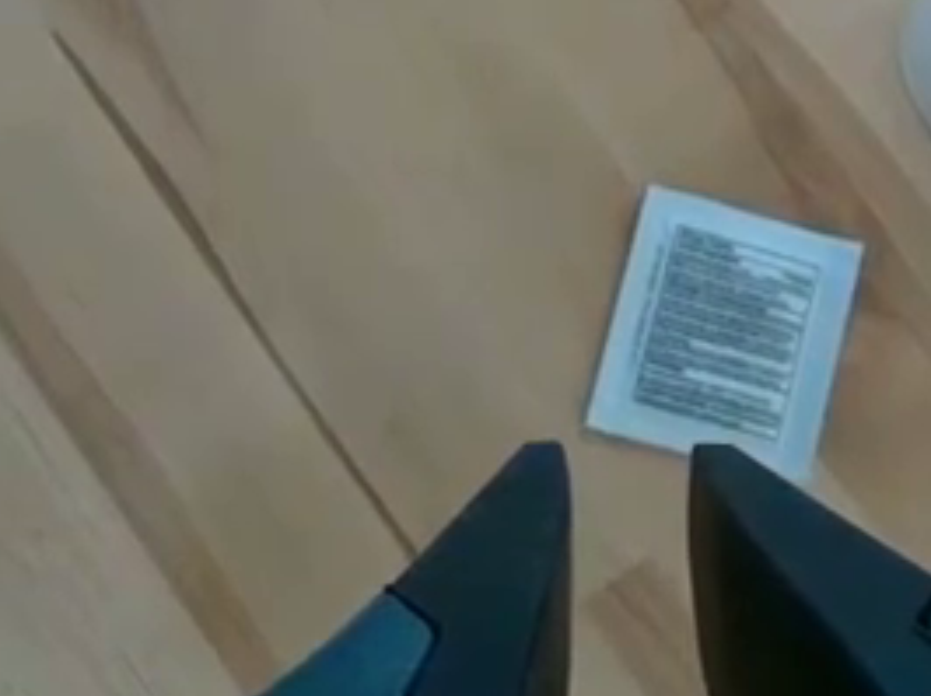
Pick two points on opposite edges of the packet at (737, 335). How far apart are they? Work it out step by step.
True span ≈ 5.2 cm
Edge pixels: (615, 305), (839, 361)
Span in the image = √((839 - 615)² + (361 - 305)²) = 231 px
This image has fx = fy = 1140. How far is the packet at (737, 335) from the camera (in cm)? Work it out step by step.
Depth = focal length × true span / span in the image = 1140 × 5.2 / 231 = 25.7 cm
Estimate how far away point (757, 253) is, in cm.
25.7
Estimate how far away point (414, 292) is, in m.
0.25
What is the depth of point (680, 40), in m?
0.26
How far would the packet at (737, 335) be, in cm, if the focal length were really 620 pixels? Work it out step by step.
Depth = focal length × true span / span in the image = 620 × 5.2 / 231 = 14.0 cm
